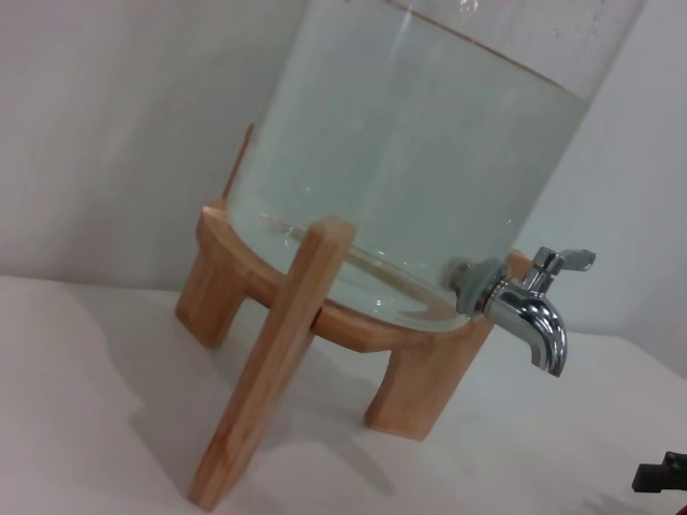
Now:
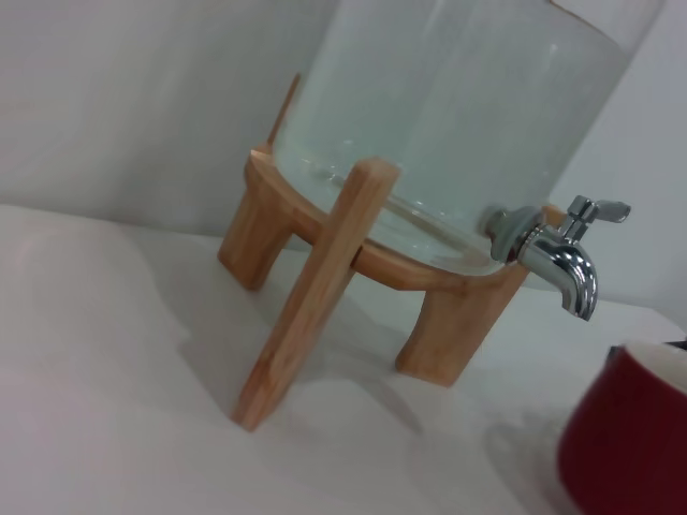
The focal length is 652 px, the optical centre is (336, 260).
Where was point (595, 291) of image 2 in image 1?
[564, 342]
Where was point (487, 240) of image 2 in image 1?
[452, 294]
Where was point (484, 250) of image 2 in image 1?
[450, 302]
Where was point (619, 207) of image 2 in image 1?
[584, 256]
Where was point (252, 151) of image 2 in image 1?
[205, 208]
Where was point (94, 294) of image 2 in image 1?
[38, 365]
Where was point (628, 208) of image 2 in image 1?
[593, 256]
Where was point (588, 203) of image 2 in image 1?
[552, 254]
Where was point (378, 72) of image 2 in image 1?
[332, 126]
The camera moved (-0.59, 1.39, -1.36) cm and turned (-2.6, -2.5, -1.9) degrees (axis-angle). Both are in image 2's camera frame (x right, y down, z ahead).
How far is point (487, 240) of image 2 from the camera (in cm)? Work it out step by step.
Same point in image 1: (452, 294)
Lens distortion: small
With the camera's turn undone = (452, 294) rotated by (2.6, 2.5, 1.9) degrees = (481, 269)
Shift in y = 269 - 240 = 29 px
Pixels from centre = 269 - 260 = 9 px
Depth = (focal length * move down - pixels from centre * move ahead) / shift = (652 * 1.39 - 9 * (-1.36)) / 29 = (906.28 - (-12.24)) / 29 = 918.52 / 29 = 31.7 cm
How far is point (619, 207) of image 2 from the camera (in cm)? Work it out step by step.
Same point in image 1: (584, 256)
Lens distortion: small
With the camera's turn undone = (584, 256) rotated by (2.6, 2.5, 1.9) degrees = (618, 235)
Shift in y = 235 - 207 = 28 px
Pixels from centre = 235 - 260 = -25 px
Depth = (focal length * move down - pixels from centre * move ahead) / shift = (652 * 1.39 - (-25) * (-1.36)) / 28 = (906.28 - 34) / 28 = 872.28 / 28 = 31.2 cm
